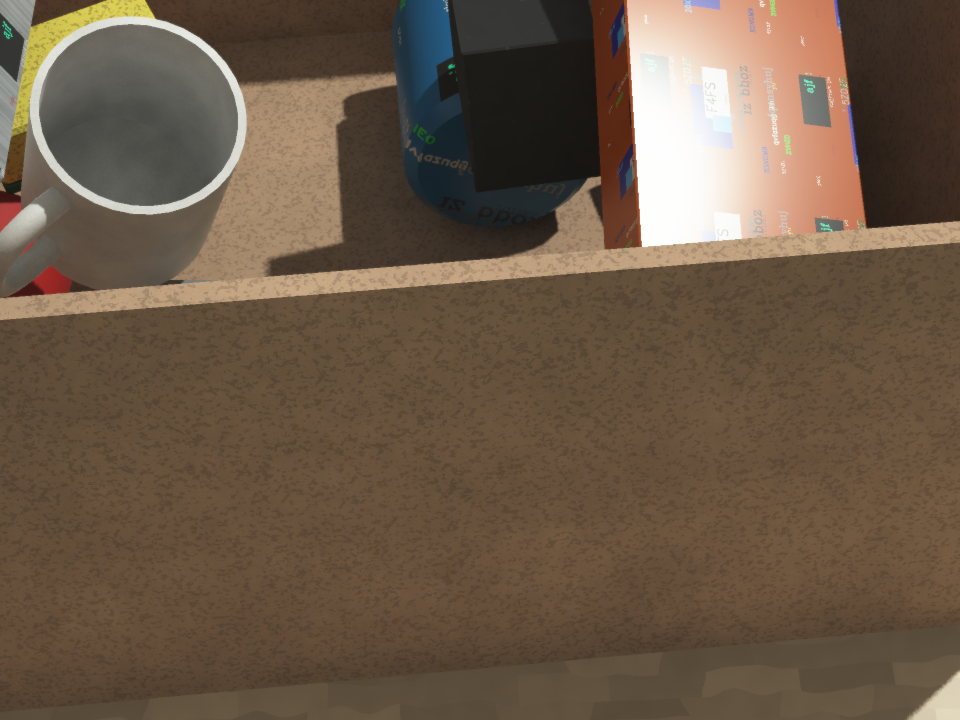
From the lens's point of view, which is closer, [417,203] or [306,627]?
[306,627]

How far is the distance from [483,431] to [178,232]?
0.142 meters

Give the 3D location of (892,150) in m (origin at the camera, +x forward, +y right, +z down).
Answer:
(0.758, 0.182, -0.093)

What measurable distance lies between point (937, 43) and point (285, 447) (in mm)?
319

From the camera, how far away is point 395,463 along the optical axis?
0.564 meters

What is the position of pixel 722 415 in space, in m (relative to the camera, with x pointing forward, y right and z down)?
(0.561, 0.079, 0.018)

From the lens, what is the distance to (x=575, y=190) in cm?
80.3

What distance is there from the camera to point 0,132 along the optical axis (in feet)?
2.134

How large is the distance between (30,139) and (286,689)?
23.0cm

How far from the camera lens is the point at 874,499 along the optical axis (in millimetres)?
606

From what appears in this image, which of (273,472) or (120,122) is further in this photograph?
(120,122)

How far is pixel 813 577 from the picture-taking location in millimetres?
641

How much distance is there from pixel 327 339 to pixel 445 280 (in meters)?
0.042

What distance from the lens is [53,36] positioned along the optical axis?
0.741 m

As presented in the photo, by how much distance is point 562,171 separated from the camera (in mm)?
697

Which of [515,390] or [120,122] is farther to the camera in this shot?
[120,122]

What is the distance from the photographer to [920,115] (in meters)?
0.715

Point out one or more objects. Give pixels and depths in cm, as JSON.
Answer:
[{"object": "box", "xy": [526, 90], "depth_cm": 66.7}]
